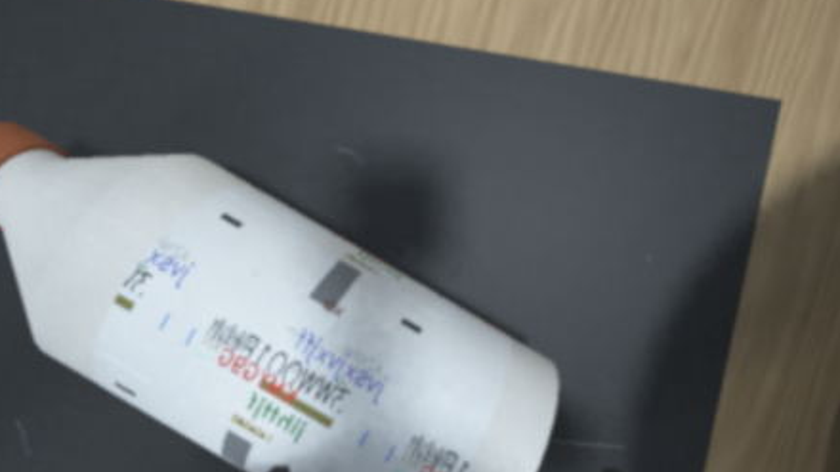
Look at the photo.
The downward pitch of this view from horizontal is 85 degrees.
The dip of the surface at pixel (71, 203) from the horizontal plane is 40 degrees.
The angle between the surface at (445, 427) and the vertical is 67 degrees.
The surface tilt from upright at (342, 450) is 86 degrees.
